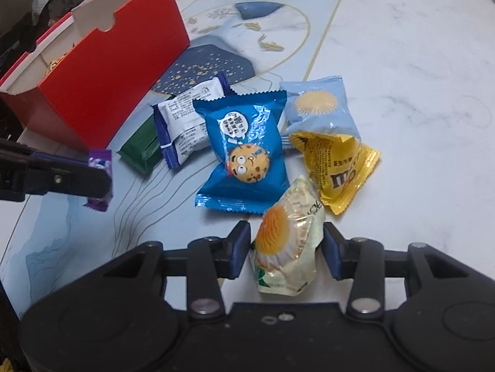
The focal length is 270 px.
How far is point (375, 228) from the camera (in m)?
0.168
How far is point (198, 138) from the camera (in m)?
0.211
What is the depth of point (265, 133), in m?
0.178
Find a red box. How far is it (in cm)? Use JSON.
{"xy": [80, 105], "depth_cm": 20.0}
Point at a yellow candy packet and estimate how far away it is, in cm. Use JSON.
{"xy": [340, 163], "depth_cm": 16.4}
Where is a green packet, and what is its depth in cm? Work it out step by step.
Location: (289, 235)
Endpoints: (259, 230), (321, 241)
Apparent size = √((321 − 259)² + (241 − 230)²) = 63 px
Actual size ≈ 3.1 cm
Depth = focal length × actual size ÷ apparent size = 270 × 3.1 ÷ 63 = 13.3 cm
